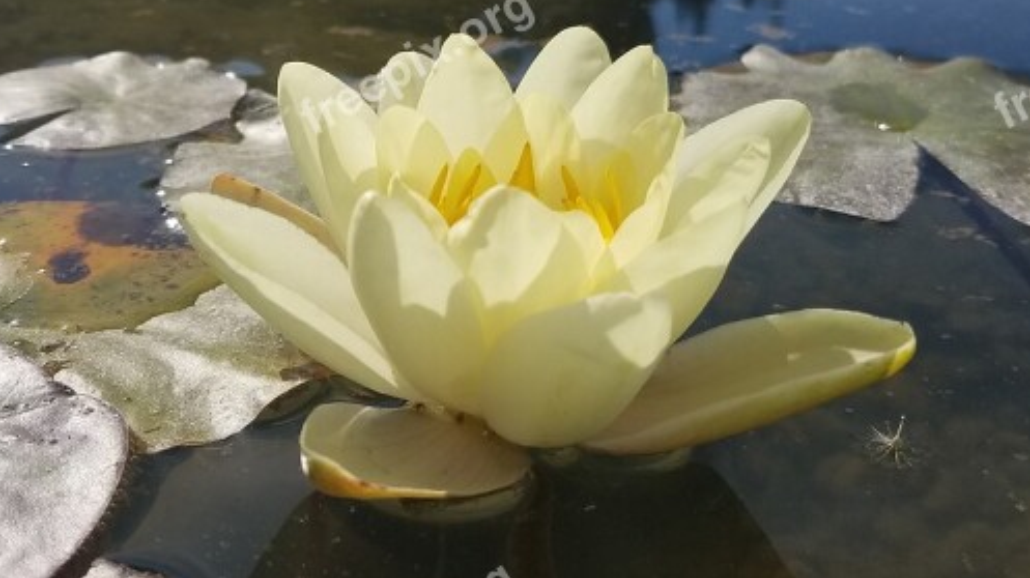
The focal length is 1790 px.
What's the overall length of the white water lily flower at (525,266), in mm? I'd say 117 millimetres.
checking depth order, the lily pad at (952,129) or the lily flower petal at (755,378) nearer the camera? The lily flower petal.
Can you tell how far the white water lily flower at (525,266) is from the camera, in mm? Approximately 272 millimetres.
